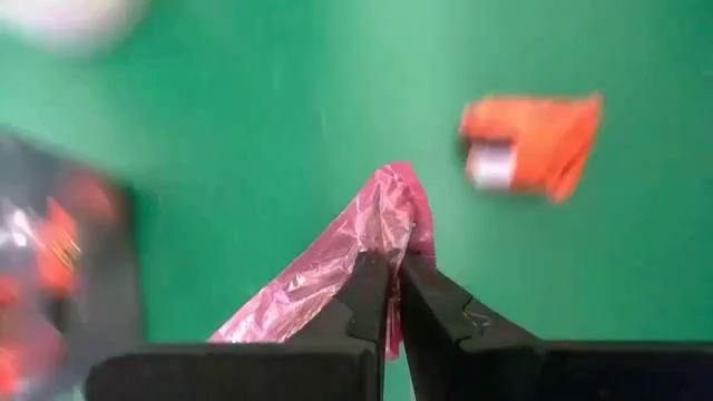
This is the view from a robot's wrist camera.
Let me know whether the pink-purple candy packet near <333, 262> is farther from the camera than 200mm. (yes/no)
No.
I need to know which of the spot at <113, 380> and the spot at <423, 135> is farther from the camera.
The spot at <423, 135>.
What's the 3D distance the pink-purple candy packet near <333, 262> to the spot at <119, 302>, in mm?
178mm.
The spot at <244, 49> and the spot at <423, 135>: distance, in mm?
129mm.
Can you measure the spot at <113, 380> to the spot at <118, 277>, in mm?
223mm.
